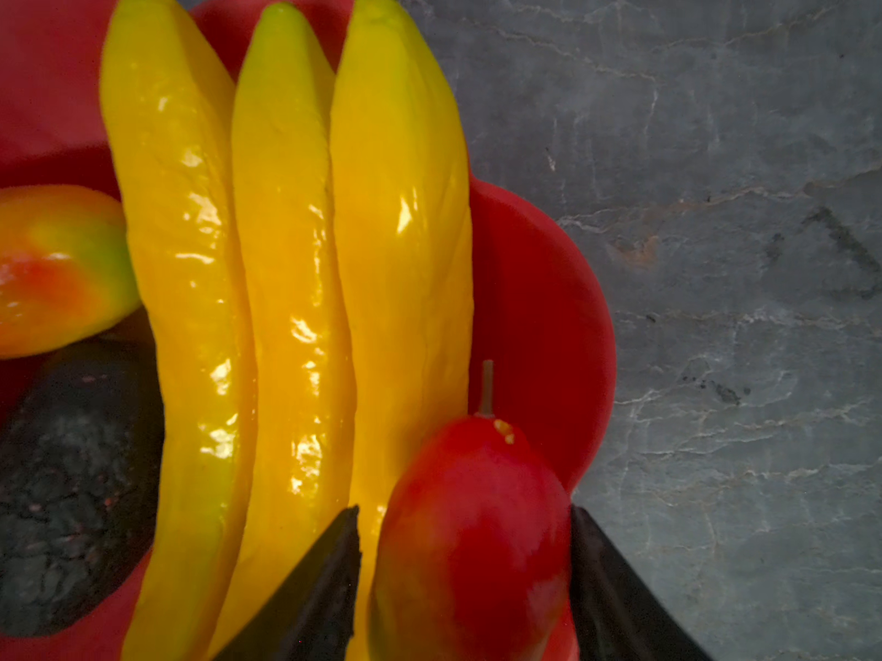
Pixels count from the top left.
<question>alignment move for the red fruit bowl at (20,51)?</question>
<answer>For the TCP to aim directly at the red fruit bowl at (20,51), the required in-plane correction is 0.122 meters left and 0.103 meters up.</answer>
<question>How far is it from the fingertips to the dark bumpy avocado at (60,503)?</question>
<answer>Right now, the dark bumpy avocado at (60,503) is 0.123 meters from the gripper tips.</answer>
<question>From the camera, how far is the red fruit bowl at (20,51)?</question>
<answer>The picture puts the red fruit bowl at (20,51) at a depth of 0.104 meters.</answer>
